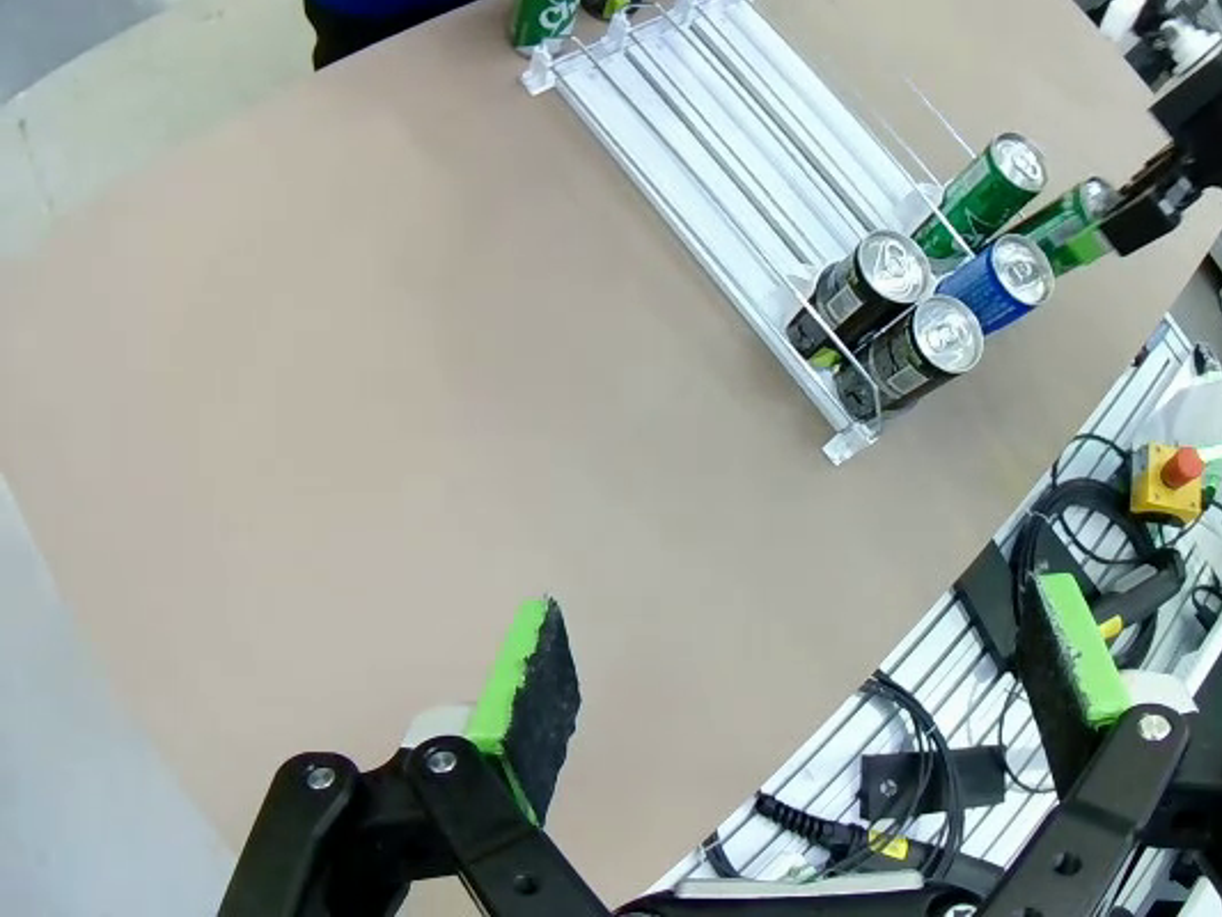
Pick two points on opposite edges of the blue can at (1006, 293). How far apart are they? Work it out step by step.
Physical span ≈ 5.0 cm
Opposite edges: (978, 255), (1024, 316)
Apparent span = √((1024 - 978)² + (316 - 255)²) = 76 px
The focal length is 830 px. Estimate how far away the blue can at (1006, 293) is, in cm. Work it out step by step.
Distance = focal length · physical span / apparent span = 830 · 5.0 / 76 = 54.6 cm
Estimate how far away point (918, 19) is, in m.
0.796
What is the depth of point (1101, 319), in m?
0.741
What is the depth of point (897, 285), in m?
0.502
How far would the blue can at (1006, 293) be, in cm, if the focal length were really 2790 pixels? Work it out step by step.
Distance = focal length · physical span / apparent span = 2790 · 5.0 / 76 = 183.6 cm
